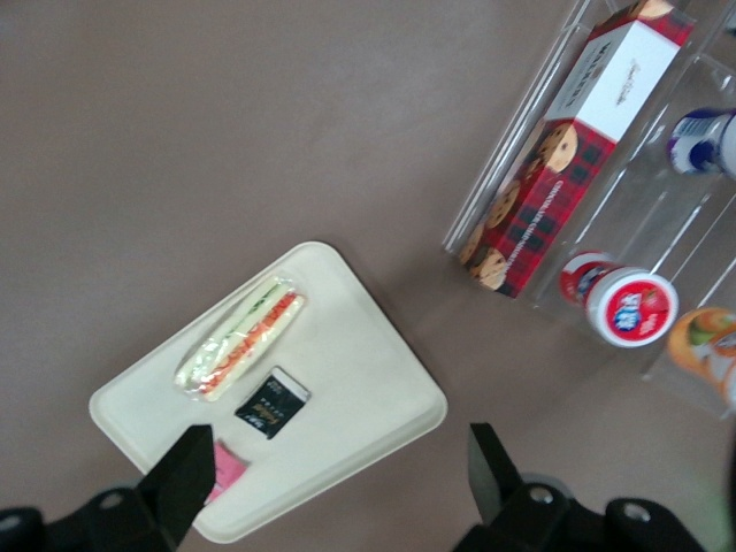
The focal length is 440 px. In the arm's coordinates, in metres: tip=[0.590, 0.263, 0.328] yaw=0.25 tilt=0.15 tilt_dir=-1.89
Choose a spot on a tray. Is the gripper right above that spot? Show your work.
Tray: at (376, 399)
Spot straight below the gripper: (390, 246)
Error right in the image ≈ -0.019 m
Error up in the image ≈ -0.182 m
Image right, in the arm's axes = (cos(yaw), sin(yaw)) = (cos(0.25), sin(0.25)) = (0.969, 0.247)
Image up, in the arm's axes = (-sin(yaw), cos(yaw)) = (-0.247, 0.969)
Move = error right × image right + error up × image up = -0.019 × (0.969, 0.247) + (-0.182) × (-0.247, 0.969) = (0.027, -0.181) m
Target = tip + move = (0.590, 0.263) + (0.027, -0.181) = (0.617, 0.082) m
Distance to move = √(0.027² + (-0.181)²) = 0.183 m
Lined up (within 0.02 m)? 0.183 ≥ 0.02, so no
